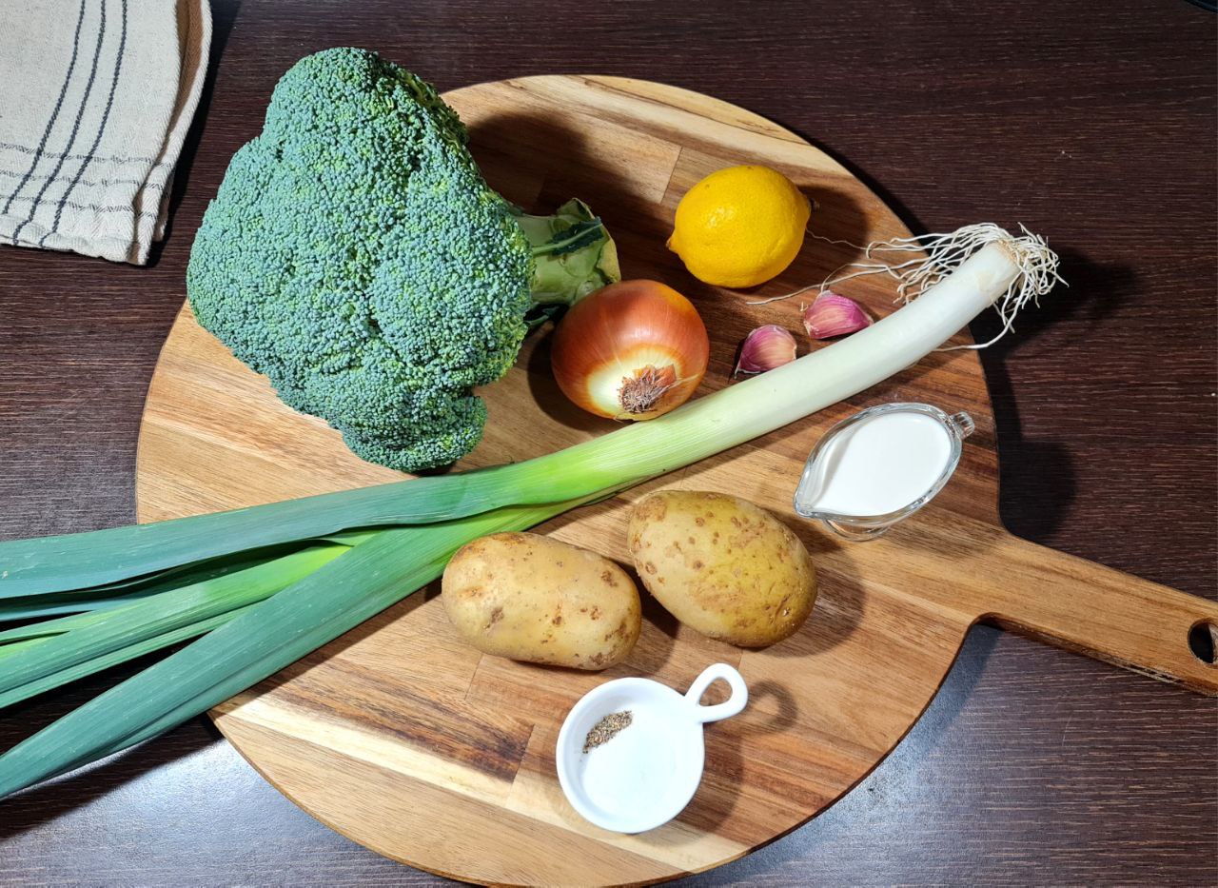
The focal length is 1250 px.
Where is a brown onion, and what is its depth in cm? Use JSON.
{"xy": [630, 351], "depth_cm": 60.9}
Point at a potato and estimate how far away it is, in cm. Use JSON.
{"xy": [542, 601], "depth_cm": 58.4}
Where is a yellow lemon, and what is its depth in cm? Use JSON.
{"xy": [739, 226], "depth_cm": 62.6}
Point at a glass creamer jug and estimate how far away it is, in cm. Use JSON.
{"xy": [881, 466], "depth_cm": 63.0}
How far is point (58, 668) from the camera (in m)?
0.56
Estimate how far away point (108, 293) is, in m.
0.71
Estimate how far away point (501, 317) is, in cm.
56.7
